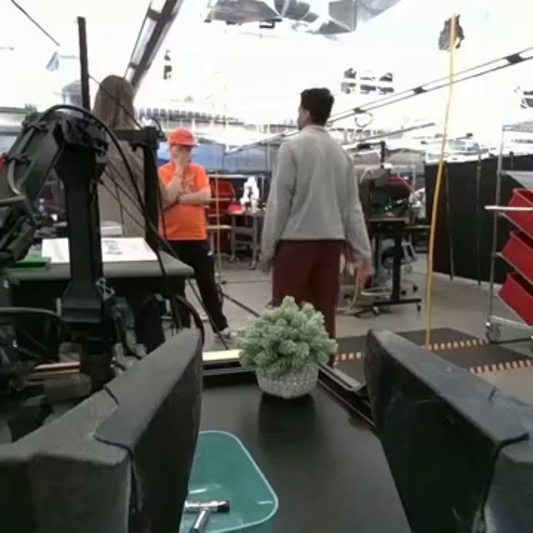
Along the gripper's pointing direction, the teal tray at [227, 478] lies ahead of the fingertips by 27.2 centimetres.
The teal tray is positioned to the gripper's left.
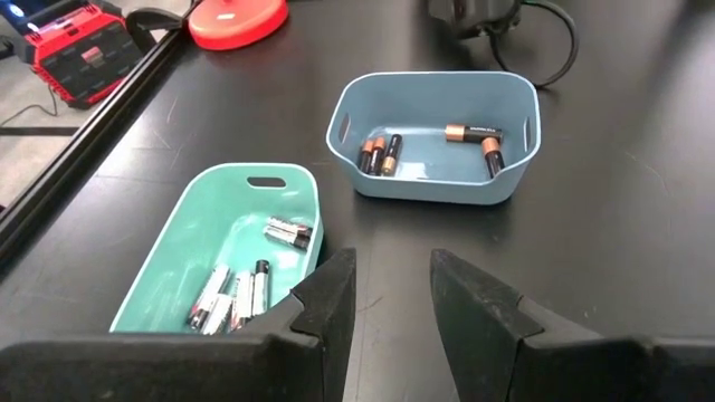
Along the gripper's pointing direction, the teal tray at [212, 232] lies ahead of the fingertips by 17.4 centimetres.
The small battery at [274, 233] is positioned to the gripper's left.
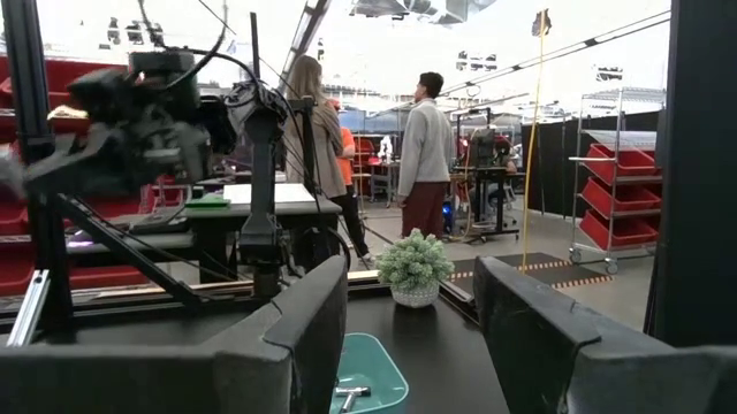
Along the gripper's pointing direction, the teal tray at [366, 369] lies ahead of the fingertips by 27.7 centimetres.
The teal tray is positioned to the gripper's left.
